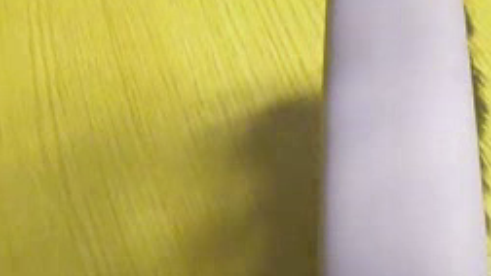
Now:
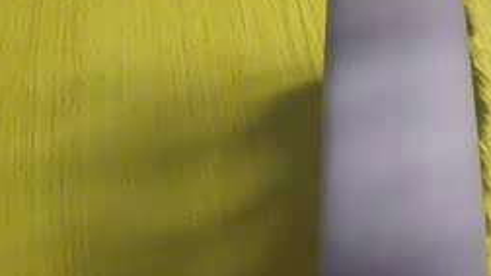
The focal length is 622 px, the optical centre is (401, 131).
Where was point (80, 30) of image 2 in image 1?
out of view
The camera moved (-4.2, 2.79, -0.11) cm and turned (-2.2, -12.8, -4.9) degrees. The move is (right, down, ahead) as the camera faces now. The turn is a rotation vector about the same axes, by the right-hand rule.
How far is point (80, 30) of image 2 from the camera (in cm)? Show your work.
In image 1: out of view, so can't triangulate
Depth ≈ 25.3 cm
